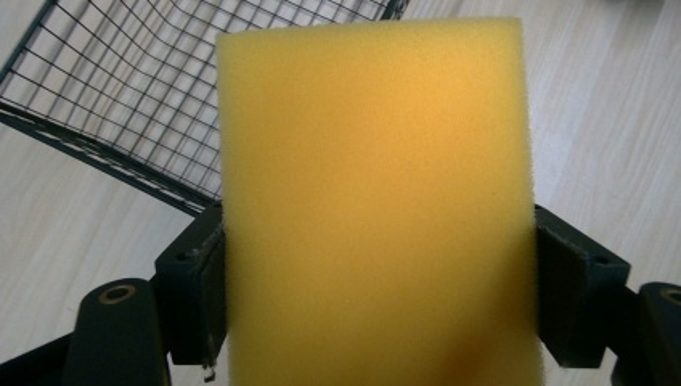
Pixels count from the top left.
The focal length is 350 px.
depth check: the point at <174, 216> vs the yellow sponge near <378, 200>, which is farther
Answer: Looking at the point at <174, 216> and the yellow sponge near <378, 200>, the one further back is the point at <174, 216>.
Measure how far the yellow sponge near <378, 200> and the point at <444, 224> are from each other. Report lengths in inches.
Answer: From the yellow sponge near <378, 200> to the point at <444, 224> it is 0.6 inches.
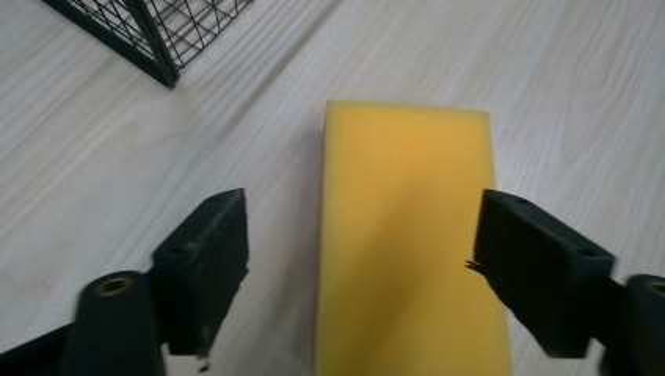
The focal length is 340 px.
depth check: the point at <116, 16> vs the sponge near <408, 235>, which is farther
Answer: Looking at the point at <116, 16> and the sponge near <408, 235>, the one further back is the point at <116, 16>.
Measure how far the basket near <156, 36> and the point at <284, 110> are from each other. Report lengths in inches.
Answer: From the basket near <156, 36> to the point at <284, 110> it is 2.4 inches.
